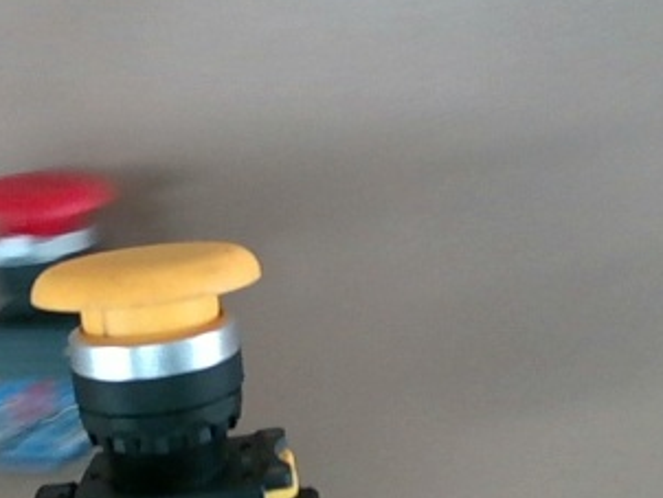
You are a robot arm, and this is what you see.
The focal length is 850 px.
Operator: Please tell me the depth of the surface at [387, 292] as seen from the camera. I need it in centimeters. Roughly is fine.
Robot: 25 cm
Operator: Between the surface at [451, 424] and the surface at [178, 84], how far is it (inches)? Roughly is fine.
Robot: 5 in
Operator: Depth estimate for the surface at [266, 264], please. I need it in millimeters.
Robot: 247 mm
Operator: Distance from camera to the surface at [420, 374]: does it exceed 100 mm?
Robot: yes
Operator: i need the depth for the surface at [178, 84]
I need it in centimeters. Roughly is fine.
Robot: 23 cm
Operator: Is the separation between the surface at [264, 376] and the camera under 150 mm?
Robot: no
